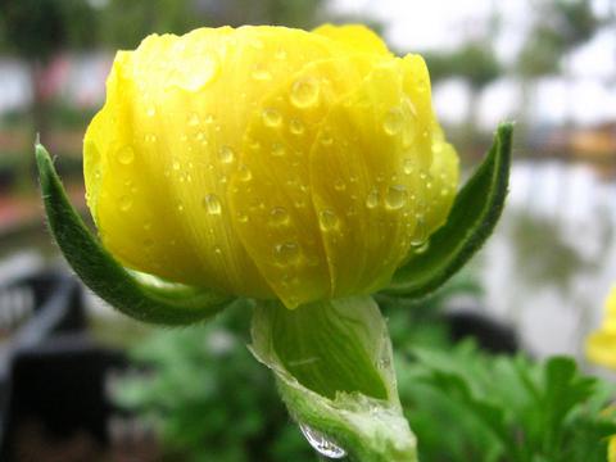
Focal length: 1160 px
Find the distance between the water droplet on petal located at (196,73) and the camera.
136 millimeters

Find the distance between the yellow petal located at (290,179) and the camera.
137 millimeters

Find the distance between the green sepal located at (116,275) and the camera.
142 millimeters

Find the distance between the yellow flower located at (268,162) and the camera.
135 millimeters

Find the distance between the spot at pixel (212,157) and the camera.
135 millimeters

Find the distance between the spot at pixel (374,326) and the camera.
144 millimeters

